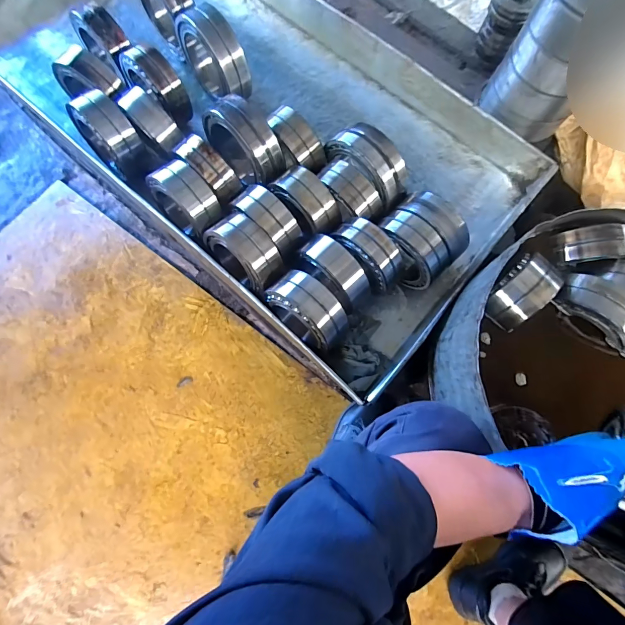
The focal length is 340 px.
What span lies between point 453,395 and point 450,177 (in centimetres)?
55.1

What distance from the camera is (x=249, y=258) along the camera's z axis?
2.051ft

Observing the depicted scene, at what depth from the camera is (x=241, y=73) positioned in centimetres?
75.5

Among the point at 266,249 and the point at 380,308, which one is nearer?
the point at 266,249

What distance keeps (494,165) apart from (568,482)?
2.474ft

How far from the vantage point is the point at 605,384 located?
594mm

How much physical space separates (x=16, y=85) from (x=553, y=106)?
47.73 inches

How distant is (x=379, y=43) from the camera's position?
2.708 feet

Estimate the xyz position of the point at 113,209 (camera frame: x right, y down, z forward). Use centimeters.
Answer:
(-51.9, -26.9, 89.3)

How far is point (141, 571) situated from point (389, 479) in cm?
65.4

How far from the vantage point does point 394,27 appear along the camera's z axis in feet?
3.136

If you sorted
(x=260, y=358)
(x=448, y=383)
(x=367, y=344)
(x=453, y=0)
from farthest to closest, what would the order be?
(x=453, y=0), (x=260, y=358), (x=367, y=344), (x=448, y=383)

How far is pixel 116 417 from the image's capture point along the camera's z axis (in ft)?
2.551

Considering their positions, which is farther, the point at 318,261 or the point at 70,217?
the point at 70,217

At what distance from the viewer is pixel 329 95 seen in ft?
2.904

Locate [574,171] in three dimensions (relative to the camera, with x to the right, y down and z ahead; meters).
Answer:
(0.661, -0.355, 0.860)

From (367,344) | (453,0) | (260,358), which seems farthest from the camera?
(453,0)

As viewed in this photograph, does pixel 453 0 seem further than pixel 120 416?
Yes

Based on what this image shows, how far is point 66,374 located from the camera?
789 millimetres

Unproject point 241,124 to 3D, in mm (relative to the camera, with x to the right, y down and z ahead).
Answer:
(-133, -354, 644)

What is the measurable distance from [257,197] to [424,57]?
28.22 inches

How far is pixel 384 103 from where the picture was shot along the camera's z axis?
881mm

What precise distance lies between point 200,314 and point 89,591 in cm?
59.2
